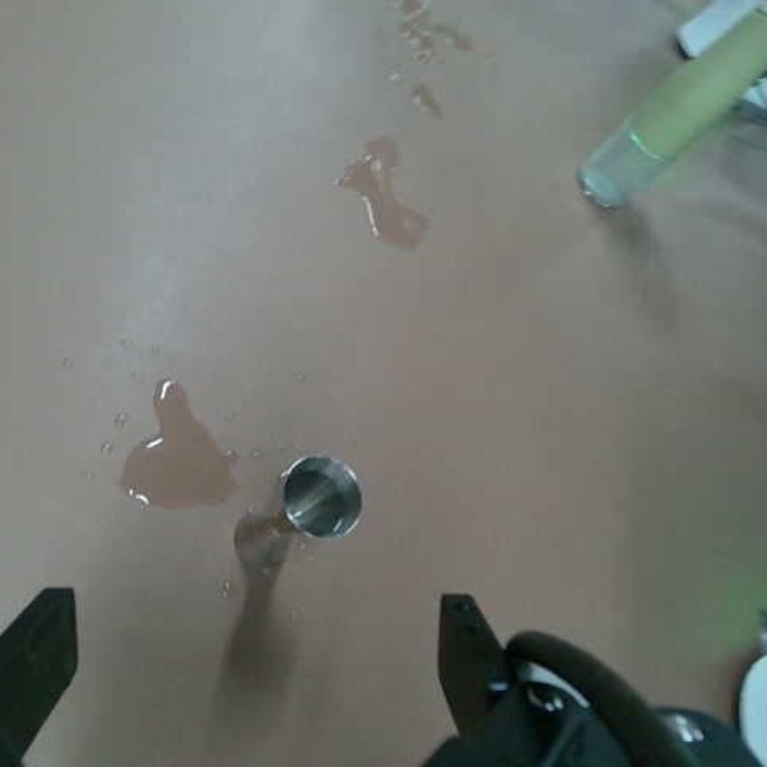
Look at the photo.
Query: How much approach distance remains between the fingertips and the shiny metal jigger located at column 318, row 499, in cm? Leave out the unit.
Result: 19.9
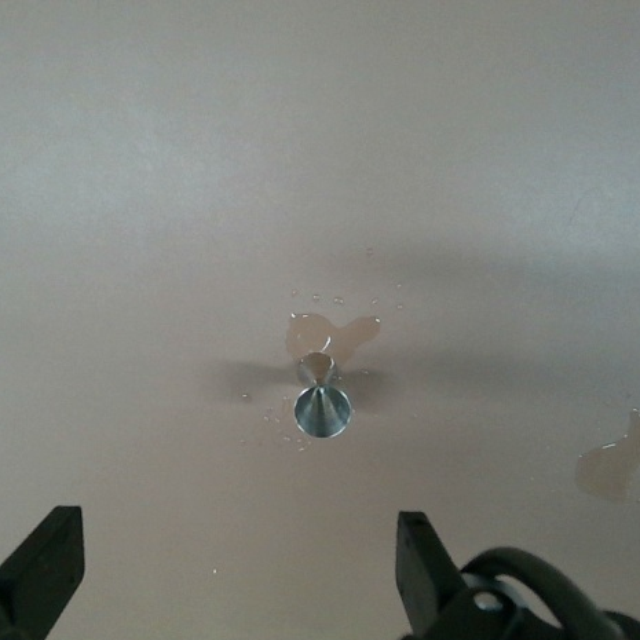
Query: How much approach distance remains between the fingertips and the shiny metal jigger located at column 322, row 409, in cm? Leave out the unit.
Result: 29.2
